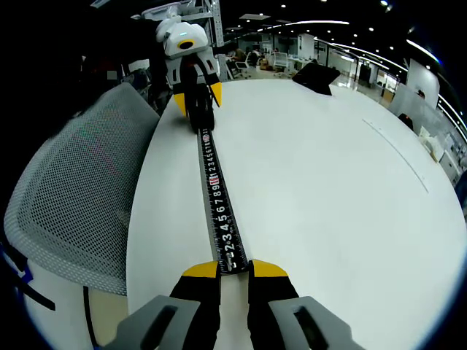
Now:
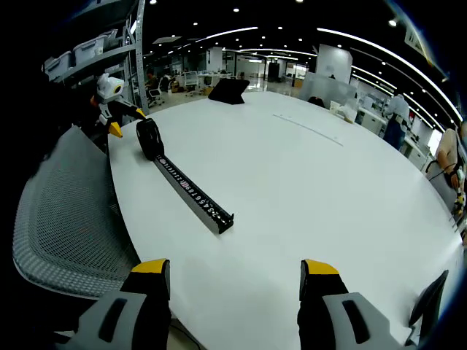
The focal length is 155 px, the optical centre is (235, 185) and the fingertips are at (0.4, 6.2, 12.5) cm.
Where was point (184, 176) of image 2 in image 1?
[219, 167]
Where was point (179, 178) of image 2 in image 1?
[213, 168]
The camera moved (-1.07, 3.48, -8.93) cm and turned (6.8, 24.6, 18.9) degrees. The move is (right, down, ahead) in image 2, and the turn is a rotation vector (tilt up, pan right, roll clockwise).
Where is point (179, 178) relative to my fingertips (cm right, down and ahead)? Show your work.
Match in image 1: (213, 168)
Lens distortion: small
Corrected for the turn = (213, 168) rotated by (-6.8, -24.6, -18.9) degrees = (135, 207)
Parallax in x = 135 - 179 = -44 px
Pixels from centre = 135 - 235 = -100 px
Depth = (focal length × move right - pixels from centre × move ahead) / parallax = (155 × (-1.07) - (-100) × (-8.93)) / (-44) = (-165.85 - 893) / (-44) = -1058.85 / (-44) = 24.1 cm
Right of the camera ≈ -9.0 cm
Down from the camera ≈ -1.1 cm
From the fingertips = (right, down, depth) - fingertips = (-9.0, -1.1, 24.1) - (0.4, 6.2, 12.5) = (-9.4, -7.3, 11.6) cm
If I closed now, would that point be between the fingertips? no
